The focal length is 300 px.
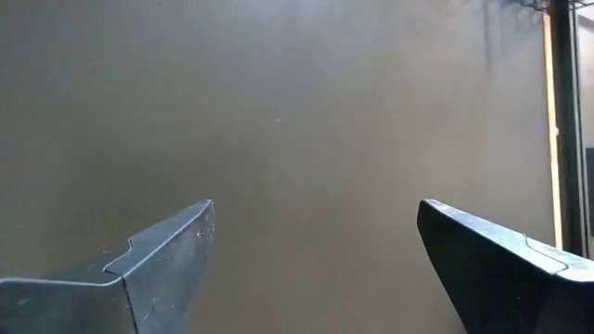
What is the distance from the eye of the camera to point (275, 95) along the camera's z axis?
221 millimetres

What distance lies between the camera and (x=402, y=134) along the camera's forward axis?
275mm

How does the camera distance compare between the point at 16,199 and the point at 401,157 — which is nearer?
the point at 16,199

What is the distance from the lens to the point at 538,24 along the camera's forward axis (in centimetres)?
38.1

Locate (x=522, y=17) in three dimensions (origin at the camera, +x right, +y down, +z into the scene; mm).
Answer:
(279, -185, 365)

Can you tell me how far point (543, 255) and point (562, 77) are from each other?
0.466 meters

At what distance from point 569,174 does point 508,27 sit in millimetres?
206

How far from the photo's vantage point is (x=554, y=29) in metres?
0.395

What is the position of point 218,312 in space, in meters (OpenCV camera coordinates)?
(-0.052, 0.096, 0.200)

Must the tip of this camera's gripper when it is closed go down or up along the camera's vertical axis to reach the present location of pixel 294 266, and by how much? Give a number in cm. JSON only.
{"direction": "down", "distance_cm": 5.5}

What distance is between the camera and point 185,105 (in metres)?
0.194

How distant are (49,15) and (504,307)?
23.7 centimetres

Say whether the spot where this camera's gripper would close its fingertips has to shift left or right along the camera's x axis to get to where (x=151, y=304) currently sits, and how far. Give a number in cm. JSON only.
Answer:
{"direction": "left", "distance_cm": 4.3}

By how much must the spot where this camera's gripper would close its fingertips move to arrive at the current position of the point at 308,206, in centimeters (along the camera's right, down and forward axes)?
(-0.1, 1.1, 12.2)

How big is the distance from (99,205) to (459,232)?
0.599ft

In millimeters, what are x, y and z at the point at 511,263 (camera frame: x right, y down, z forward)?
(49, 22, 67)

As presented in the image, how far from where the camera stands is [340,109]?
0.246 metres

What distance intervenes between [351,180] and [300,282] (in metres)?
0.090

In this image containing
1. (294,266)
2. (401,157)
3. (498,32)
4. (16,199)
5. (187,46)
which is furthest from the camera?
(498,32)

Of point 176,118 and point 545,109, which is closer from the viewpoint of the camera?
point 176,118

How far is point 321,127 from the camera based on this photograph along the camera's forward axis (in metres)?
0.238

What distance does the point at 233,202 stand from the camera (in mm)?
206

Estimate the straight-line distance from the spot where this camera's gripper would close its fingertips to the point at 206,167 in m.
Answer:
0.115

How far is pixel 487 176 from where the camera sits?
1.076 feet

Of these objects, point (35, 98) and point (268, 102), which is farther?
point (268, 102)

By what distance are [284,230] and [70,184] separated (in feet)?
0.445

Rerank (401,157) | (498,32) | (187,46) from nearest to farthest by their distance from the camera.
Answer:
(187,46), (401,157), (498,32)
